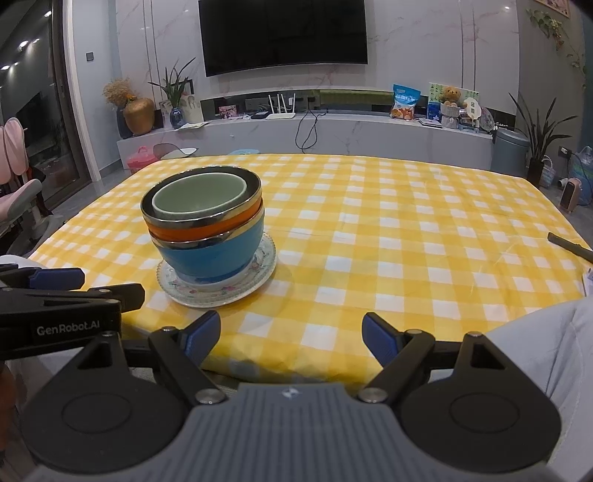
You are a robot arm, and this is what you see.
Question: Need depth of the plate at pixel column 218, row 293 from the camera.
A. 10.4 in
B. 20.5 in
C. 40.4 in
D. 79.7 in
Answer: A

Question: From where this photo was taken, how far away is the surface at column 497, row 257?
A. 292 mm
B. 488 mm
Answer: A

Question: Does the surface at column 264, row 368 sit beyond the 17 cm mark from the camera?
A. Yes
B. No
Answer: A

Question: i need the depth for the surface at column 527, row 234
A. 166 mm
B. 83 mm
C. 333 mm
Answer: C

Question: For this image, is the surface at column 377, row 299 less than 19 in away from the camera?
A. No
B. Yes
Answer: B

